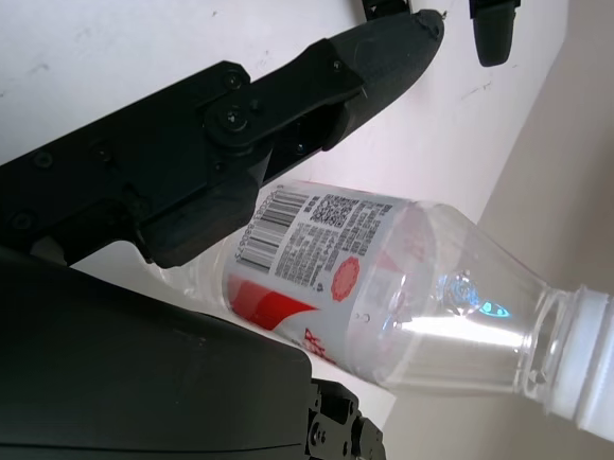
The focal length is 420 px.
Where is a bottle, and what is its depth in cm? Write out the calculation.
Location: (388, 287)
Opposite edges: (381, 384), (422, 202)
Apparent span = sqrt((422 - 381)^2 + (384 - 202)^2) = 187 px
Real span ≈ 5.3 cm
Distance from the camera = focal length * real span / apparent span = 420 * 5.3 / 187 = 11.9 cm
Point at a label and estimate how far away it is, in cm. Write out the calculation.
Location: (297, 267)
Opposite edges: (277, 332), (330, 187)
Apparent span = sqrt((330 - 277)^2 + (332 - 187)^2) = 154 px
Real span ≈ 4.9 cm
Distance from the camera = focal length * real span / apparent span = 420 * 4.9 / 154 = 13.4 cm
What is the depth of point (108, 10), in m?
0.149
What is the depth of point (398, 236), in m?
0.114
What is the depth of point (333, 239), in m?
0.121
